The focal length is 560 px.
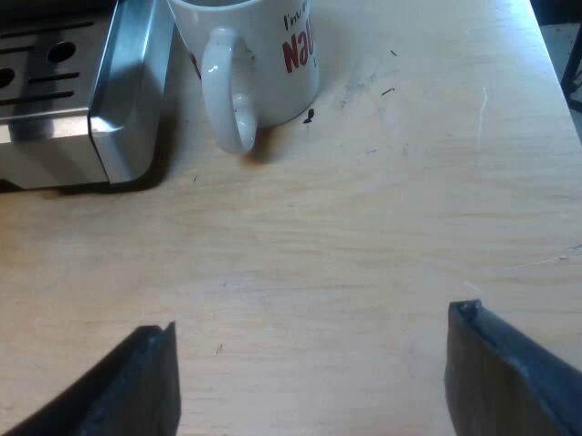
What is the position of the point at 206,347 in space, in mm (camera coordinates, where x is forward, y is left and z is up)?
(300, 45, -70)

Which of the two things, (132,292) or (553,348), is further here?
(132,292)

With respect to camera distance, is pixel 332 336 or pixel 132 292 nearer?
pixel 332 336

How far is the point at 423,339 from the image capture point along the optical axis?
0.934 ft

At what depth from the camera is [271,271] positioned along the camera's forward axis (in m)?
0.319

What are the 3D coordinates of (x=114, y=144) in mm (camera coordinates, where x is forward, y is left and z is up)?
(330, 103, 43)

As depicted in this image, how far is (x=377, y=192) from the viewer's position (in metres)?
0.337

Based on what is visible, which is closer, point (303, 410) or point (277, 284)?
point (303, 410)

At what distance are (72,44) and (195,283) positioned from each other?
0.578 ft

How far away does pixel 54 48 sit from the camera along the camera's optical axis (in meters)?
0.364

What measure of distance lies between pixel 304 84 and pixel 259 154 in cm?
5.4

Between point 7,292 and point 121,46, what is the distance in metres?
0.167

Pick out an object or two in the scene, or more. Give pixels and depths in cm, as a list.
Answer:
- white mug [250, 54]: 32.1 cm

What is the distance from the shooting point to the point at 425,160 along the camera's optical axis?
345 mm

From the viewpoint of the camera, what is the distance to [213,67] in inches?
11.70

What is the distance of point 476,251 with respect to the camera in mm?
307

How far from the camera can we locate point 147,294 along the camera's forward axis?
323 mm

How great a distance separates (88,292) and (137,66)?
142 millimetres
